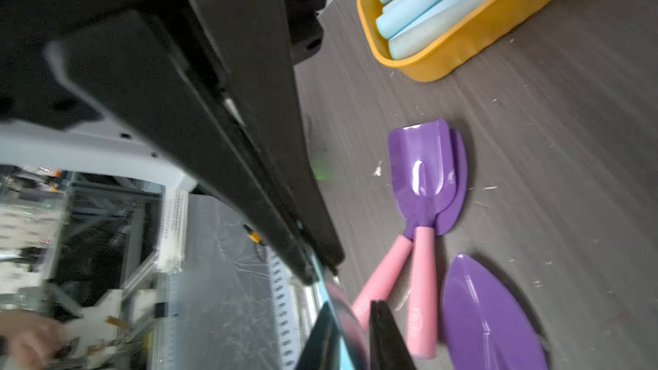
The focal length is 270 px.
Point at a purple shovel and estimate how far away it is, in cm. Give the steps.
Location: (493, 343)
Edge pixels: (447, 345), (525, 315)
Size in the image = √((525 − 447)² + (345 − 315)²) = 84 px
Real size ≈ 7.1 cm
Distance = focal length × real size / size in the image = 270 × 7.1 / 84 = 22.8 cm
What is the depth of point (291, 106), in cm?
7.6
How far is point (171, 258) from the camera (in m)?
0.591
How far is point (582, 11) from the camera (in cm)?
23.5
